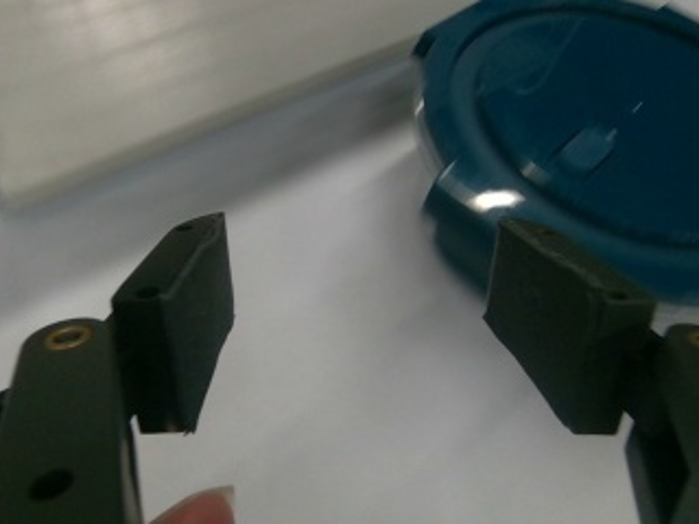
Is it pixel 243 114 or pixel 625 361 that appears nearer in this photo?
pixel 625 361

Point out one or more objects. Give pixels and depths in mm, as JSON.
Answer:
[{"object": "container", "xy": [619, 143], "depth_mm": 159}]

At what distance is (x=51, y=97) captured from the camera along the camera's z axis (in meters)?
0.22

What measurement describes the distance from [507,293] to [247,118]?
0.18 meters

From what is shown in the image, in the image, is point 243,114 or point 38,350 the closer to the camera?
point 38,350

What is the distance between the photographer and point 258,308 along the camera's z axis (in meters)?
0.19

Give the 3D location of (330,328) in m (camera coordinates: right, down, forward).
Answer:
(-0.008, 0.027, 0.190)

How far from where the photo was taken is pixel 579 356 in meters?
0.08

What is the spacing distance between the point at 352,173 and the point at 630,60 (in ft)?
0.40

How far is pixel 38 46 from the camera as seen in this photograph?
9.34 inches

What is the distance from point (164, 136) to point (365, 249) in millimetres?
107

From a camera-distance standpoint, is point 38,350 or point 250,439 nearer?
point 38,350

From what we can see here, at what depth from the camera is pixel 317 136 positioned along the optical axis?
242mm

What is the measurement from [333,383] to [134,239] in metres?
0.11

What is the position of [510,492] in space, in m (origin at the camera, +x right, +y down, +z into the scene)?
(0.055, 0.080, 0.165)

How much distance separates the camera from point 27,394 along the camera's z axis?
6.0 centimetres

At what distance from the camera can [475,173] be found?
0.15 m

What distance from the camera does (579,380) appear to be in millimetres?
82
